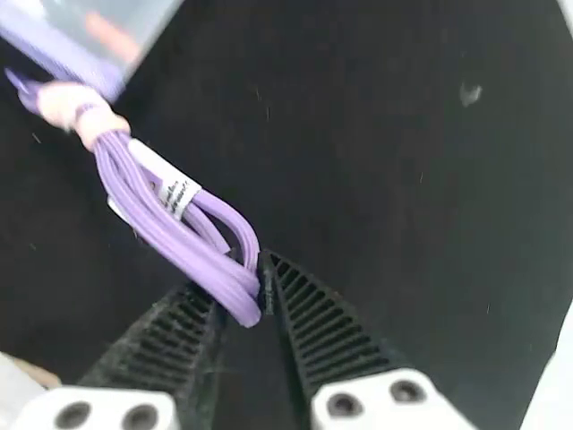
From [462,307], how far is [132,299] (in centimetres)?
26.4

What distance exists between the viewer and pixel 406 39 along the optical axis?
300mm

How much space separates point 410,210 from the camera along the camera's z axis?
1.004 ft

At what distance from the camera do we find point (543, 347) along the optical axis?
40.5 cm

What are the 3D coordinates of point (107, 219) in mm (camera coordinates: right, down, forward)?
(-87, 4, 203)

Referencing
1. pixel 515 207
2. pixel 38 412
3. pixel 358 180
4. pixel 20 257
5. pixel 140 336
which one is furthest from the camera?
pixel 515 207

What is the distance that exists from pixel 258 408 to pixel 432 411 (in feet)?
0.686

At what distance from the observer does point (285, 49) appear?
249mm

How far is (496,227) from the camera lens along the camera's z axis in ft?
1.175

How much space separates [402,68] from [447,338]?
21.5cm

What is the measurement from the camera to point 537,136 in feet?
1.257

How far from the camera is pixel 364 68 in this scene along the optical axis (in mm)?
281

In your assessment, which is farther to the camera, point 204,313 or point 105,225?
point 105,225

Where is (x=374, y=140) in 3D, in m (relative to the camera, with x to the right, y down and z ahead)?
(0.065, -0.050, 0.287)

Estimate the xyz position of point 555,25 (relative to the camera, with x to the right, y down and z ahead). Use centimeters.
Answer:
(26.5, -18.0, 39.2)

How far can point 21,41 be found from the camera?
17.4cm

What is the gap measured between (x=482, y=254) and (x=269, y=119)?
0.227m

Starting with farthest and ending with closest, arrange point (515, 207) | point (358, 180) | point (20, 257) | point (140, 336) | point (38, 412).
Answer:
point (515, 207) → point (358, 180) → point (20, 257) → point (140, 336) → point (38, 412)

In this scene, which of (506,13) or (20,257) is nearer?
(20,257)

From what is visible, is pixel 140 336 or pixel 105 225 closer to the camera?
pixel 140 336

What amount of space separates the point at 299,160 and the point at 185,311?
16.5cm

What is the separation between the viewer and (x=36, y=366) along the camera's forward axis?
0.625 feet
